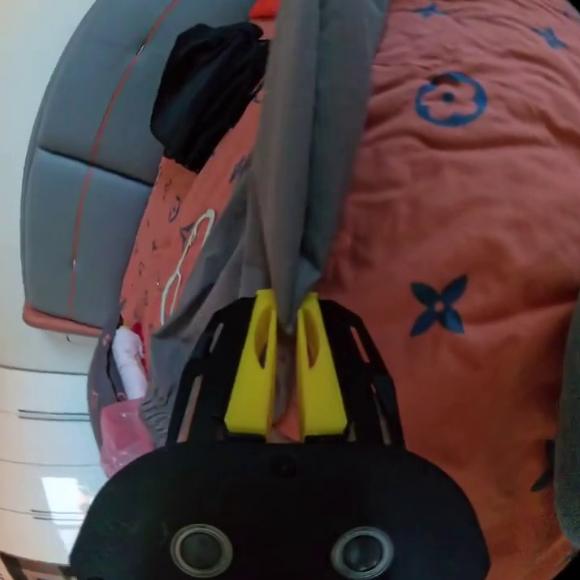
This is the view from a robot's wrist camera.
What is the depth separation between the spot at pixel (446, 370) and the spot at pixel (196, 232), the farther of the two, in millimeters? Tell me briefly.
Roughly 302 mm farther from the camera.
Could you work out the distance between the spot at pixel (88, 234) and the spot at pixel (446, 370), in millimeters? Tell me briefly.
The distance is about 1342 mm.
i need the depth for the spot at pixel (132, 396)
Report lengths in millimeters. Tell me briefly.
Estimated at 566 mm.
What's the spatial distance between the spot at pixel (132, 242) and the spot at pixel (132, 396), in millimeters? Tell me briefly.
approx 775 mm
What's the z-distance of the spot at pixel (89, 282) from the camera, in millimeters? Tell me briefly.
980 mm from the camera.
